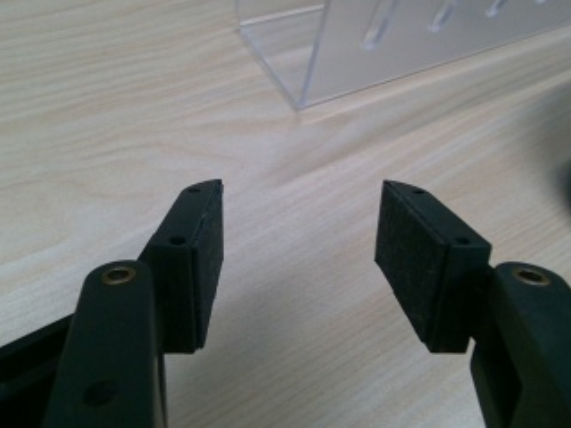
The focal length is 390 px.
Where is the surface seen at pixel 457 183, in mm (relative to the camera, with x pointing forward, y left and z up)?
(179, -78, 14)

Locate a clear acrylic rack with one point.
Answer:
(396, 40)

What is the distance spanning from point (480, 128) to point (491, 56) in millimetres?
64

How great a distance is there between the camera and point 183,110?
17.5 centimetres

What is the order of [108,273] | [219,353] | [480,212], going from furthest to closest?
[480,212] > [219,353] > [108,273]

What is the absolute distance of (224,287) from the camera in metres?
0.137

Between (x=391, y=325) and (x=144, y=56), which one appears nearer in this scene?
(x=391, y=325)

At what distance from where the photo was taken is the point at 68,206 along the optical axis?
143 millimetres

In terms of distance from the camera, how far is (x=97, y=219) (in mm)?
142

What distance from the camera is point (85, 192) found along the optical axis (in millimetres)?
147

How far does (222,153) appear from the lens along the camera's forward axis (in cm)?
16.7

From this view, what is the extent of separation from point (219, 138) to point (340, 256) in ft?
0.240

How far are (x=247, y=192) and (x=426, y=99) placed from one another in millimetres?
113

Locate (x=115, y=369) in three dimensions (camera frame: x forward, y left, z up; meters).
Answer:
(0.051, 0.023, -0.021)

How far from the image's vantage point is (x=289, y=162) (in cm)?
17.0

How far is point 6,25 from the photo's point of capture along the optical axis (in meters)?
0.184

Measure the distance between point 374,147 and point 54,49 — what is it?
15.9 centimetres

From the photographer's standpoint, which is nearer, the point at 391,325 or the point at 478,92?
the point at 391,325
